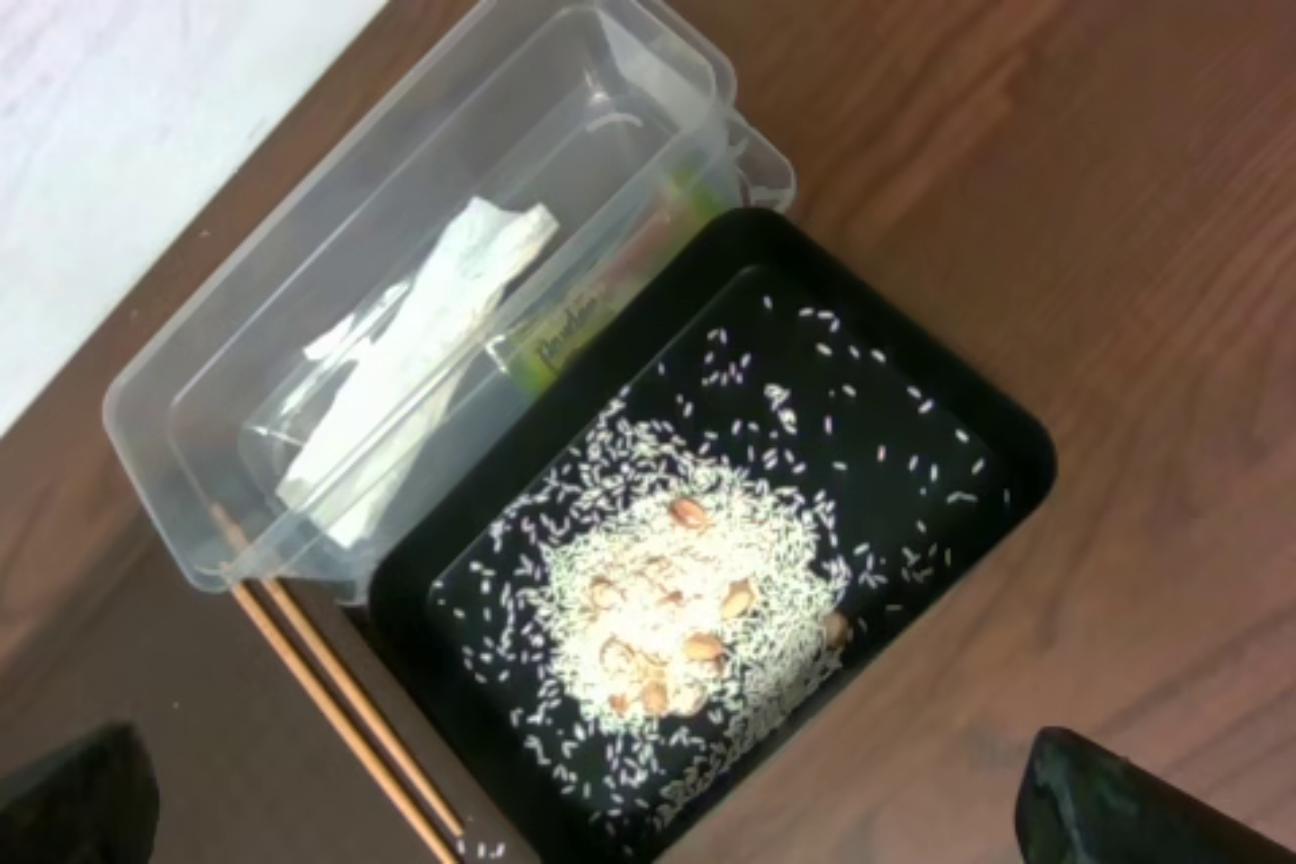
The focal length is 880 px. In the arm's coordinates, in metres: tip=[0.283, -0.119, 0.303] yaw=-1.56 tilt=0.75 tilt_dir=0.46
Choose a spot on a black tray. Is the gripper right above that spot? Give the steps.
Black tray: pixel (935, 441)
Spot straight below the gripper: (842, 720)
Gap right in the picture ≈ 0.046 m
Gap up in the picture ≈ 0.119 m
Picture right, in the arm's axes = (cos(yaw), sin(yaw)) = (cos(-1.56), sin(-1.56)) = (0.011, -1.000)
Picture up, in the arm's axes = (-sin(yaw), cos(yaw)) = (1.000, 0.011)
Move = gap right × picture right + gap up × picture up = 0.046 × (0.011, -1.000) + 0.119 × (1.000, 0.011) = (0.120, -0.045) m
New position = tip + move = (0.283, -0.119) + (0.120, -0.045) = (0.403, -0.164) m
Distance to move = √(0.120² + (-0.045)²) = 0.128 m
Lined up (within 0.02 m)? 0.128 ≥ 0.02, so no
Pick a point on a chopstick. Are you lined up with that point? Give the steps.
Chopstick: pixel (274, 635)
Spot straight below the gripper: (842, 720)
Gap right in the picture ≈ -0.300 m
Gap up in the picture ≈ 0.038 m
Picture right, in the arm's axes = (cos(yaw), sin(yaw)) = (cos(-1.56), sin(-1.56)) = (0.011, -1.000)
Picture up, in the arm's axes = (-sin(yaw), cos(yaw)) = (1.000, 0.011)
Move = gap right × picture right + gap up × picture up = -0.300 × (0.011, -1.000) + 0.038 × (1.000, 0.011) = (0.035, 0.300) m
New position = tip + move = (0.283, -0.119) + (0.035, 0.300) = (0.318, 0.181) m
Distance to move = √(0.035² + 0.300²) = 0.302 m
Lined up (within 0.02 m)? 0.302 ≥ 0.02, so no
